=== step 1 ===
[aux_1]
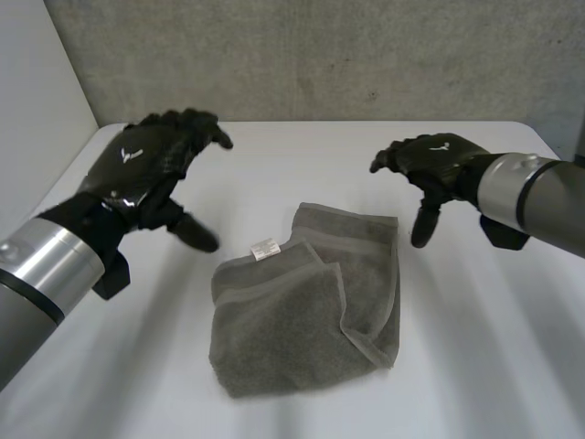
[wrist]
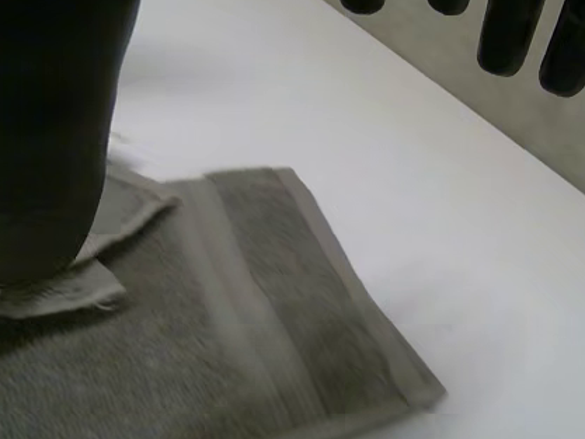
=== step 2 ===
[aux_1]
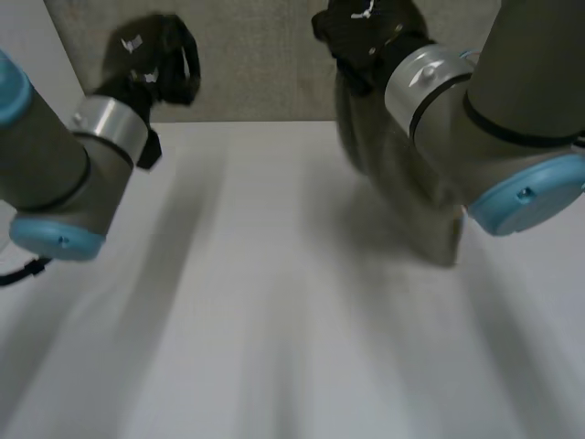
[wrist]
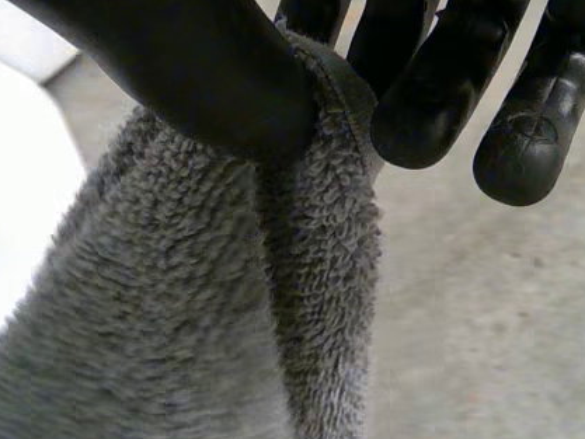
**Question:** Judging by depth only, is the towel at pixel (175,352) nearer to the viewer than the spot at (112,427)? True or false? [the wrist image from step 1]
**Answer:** false

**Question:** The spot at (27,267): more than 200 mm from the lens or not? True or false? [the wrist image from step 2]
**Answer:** true

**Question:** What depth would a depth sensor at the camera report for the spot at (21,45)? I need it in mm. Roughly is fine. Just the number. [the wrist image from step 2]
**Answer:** 820

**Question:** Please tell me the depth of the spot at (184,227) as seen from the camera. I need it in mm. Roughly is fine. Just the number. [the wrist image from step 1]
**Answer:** 333

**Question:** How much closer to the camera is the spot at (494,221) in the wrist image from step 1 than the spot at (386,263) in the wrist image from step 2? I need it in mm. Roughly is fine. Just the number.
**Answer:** 124

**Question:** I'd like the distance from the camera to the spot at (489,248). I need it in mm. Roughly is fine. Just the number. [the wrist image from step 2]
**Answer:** 577

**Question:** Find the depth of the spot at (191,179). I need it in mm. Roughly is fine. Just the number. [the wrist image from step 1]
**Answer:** 372

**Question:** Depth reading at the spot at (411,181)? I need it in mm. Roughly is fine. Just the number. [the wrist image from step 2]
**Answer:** 629

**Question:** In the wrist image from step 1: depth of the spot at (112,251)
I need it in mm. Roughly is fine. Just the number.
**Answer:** 301

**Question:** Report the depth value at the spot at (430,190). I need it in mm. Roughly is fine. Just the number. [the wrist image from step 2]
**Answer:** 618

